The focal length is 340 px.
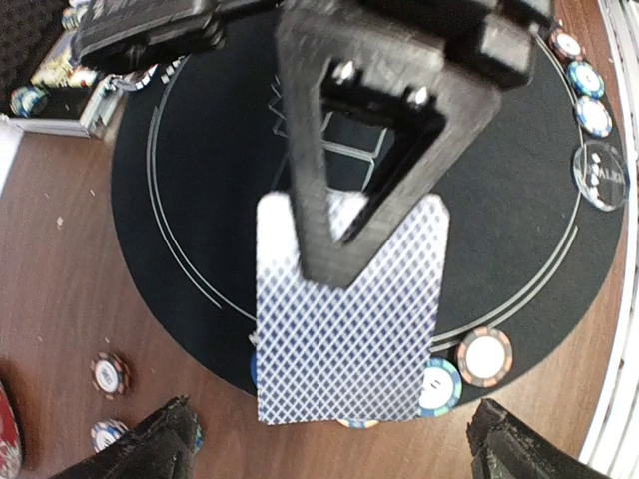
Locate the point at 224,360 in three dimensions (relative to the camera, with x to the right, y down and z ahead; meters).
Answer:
(-0.076, 0.081, 0.229)

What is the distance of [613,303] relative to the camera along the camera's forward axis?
0.201 meters

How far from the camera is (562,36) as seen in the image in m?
0.231

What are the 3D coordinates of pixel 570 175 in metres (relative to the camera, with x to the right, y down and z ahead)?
(0.196, -0.060, 0.220)

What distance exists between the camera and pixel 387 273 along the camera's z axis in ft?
0.365

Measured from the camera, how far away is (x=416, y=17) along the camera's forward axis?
0.241ft

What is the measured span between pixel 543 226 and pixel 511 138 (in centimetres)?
7.4

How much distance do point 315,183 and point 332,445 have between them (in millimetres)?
197

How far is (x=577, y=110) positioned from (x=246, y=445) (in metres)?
0.389

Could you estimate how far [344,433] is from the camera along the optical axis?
0.698 feet

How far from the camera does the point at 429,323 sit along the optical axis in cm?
11.5

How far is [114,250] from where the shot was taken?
0.259 m

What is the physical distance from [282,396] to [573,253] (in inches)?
9.10

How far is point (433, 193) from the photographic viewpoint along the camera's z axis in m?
0.231

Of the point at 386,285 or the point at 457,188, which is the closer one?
the point at 386,285

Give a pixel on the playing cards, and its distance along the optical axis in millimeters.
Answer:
(350,309), 111 millimeters

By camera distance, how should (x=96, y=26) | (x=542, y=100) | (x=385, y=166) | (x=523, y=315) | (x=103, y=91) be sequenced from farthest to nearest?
(x=103, y=91)
(x=542, y=100)
(x=523, y=315)
(x=385, y=166)
(x=96, y=26)
